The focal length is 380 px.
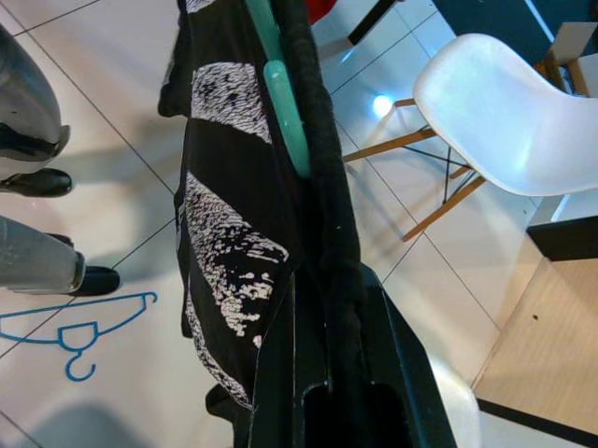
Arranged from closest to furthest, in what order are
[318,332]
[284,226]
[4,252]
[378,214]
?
1. [318,332]
2. [284,226]
3. [4,252]
4. [378,214]

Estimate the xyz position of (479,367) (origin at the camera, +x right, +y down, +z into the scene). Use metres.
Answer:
(0.601, 0.494, 1.253)

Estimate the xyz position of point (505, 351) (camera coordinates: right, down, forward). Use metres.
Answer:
(0.715, 0.460, 1.308)

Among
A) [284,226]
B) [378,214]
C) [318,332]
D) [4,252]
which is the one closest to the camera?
[318,332]

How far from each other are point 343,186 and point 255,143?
4.3 centimetres

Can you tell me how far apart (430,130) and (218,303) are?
91.9 cm

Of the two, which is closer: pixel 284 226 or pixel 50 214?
pixel 284 226

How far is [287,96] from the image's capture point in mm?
101

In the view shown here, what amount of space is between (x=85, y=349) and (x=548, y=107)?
1.236 m

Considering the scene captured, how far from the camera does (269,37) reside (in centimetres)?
11.5

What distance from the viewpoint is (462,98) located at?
2.964ft

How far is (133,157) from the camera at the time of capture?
93.5 centimetres

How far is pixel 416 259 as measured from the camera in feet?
4.060

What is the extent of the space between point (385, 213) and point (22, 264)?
98.1cm

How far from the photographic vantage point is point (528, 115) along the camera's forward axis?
3.101 feet

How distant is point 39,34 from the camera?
2.950 ft

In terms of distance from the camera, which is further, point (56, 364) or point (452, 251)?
point (452, 251)

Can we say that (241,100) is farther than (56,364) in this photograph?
No

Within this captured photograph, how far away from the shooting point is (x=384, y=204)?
122.2 centimetres

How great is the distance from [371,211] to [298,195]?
111.6cm

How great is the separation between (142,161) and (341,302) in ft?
3.181

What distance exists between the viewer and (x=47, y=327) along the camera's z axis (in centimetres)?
80.7

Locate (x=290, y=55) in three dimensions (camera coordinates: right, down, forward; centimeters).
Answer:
(-0.3, -4.7, 10.8)
